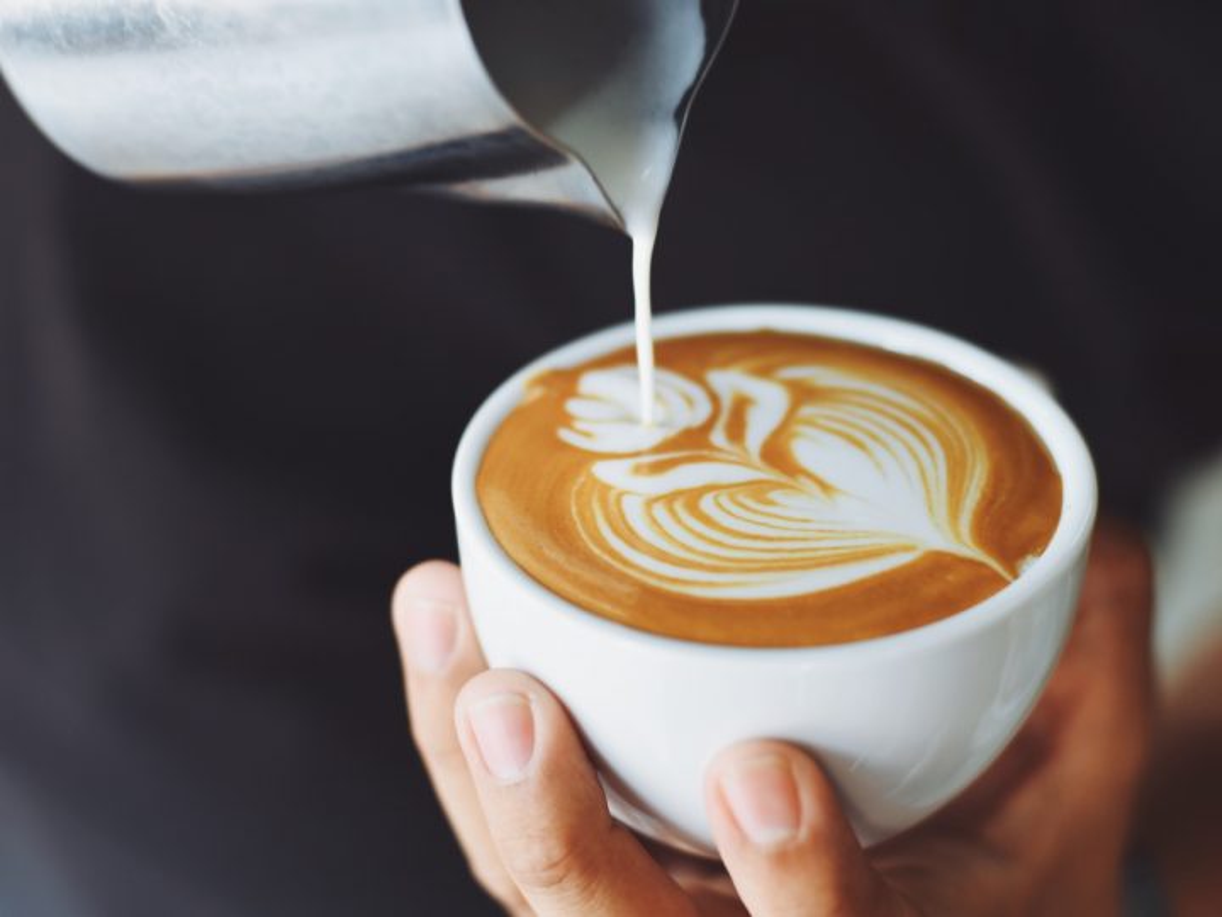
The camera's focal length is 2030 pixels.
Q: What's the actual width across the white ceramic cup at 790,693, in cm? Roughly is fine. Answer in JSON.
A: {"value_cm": 9}
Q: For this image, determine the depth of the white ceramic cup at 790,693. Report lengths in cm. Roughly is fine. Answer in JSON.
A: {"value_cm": 31}
